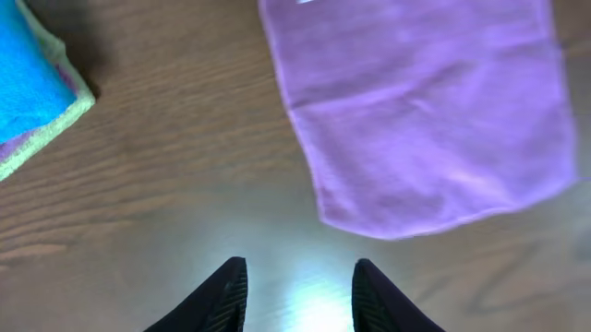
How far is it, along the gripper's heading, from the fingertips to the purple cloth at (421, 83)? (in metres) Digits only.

0.250

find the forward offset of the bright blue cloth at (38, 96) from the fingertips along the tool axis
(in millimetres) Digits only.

143

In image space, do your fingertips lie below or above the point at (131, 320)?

Above

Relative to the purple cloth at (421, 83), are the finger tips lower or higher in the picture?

Lower

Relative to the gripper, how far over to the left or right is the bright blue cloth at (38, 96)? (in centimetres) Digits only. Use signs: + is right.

-18.6

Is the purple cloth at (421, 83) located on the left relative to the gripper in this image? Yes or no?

No

